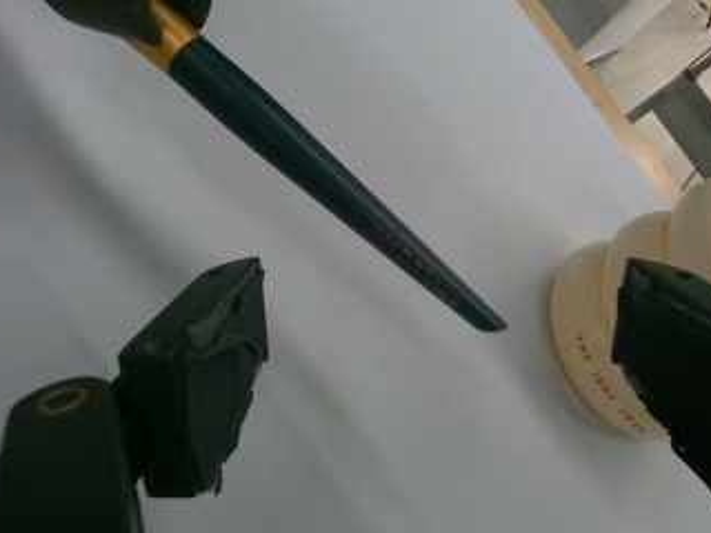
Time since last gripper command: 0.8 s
The spot at pixel (49, 87) is less than 400 mm from camera, true? Yes or no? Answer: yes
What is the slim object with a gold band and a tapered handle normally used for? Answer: It looks like a makeup brush, which is normally used for applying cosmetics to the face.
Does the camera see the spot at pixel (705, 78) at a greater distance than the handle at (314, 167)? Yes or no? Answer: yes
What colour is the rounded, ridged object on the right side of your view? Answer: Cream
What's the camera depth reading for the spot at pixel (632, 52)? Use a full sentence. Answer: The estimated depth of the spot at pixel (632, 52) from the camera is 2255 mm.
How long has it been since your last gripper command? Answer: It has been 0.8 seconds since my last gripper command.
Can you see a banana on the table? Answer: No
Camera-to-spot at pixel (149, 183) range? Use a full sentence. Answer: In camera coordinates, the spot at pixel (149, 183) has a depth of 174 mm.
